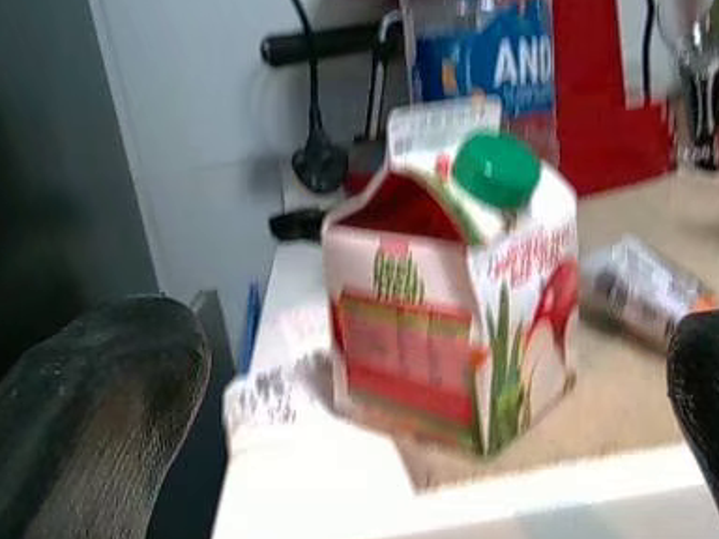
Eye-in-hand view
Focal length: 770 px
Does the carton seen at (461, 289) fall at a range of less than 0.13 m from the camera?
no
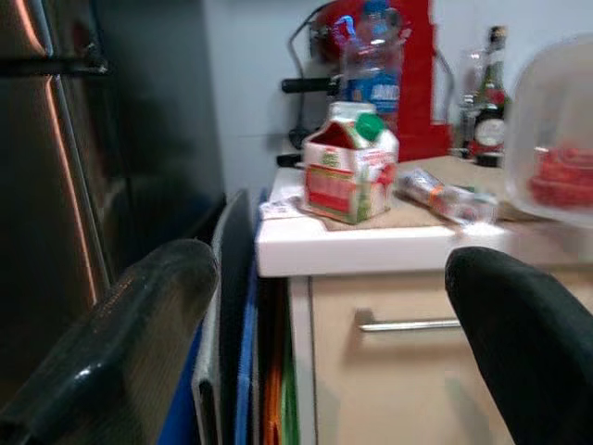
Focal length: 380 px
Does the juice carton seen at (349, 165) fall at a range of less than 0.1 m from the camera?
no
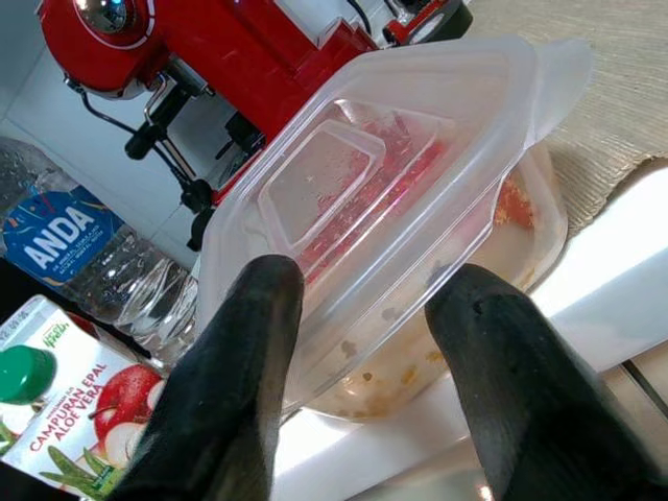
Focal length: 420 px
Does point (56, 348) fall at a range of less than 0.1 m from the camera?
no
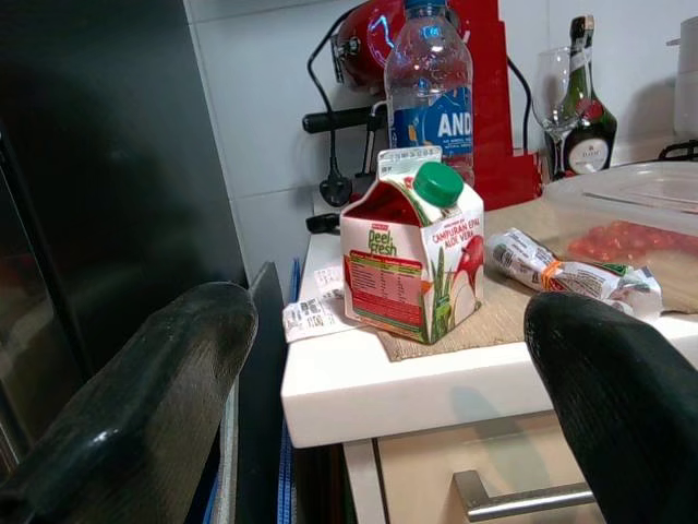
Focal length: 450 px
Does point (289, 245) fall at a range of less than 0.5 m from the camera?
no
